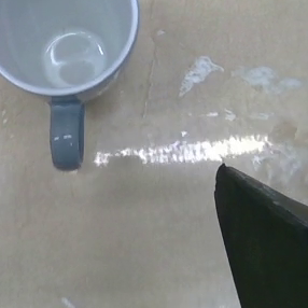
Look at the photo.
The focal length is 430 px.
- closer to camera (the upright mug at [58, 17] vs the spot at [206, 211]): The upright mug at [58, 17].
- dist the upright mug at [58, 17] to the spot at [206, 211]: 141 millimeters.
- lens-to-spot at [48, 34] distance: 247 millimeters.
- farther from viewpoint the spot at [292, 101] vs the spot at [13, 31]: The spot at [292, 101].
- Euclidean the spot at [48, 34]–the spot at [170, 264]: 155 millimeters.
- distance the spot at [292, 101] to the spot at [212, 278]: 116 millimeters.
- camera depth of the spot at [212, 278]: 259 millimeters.
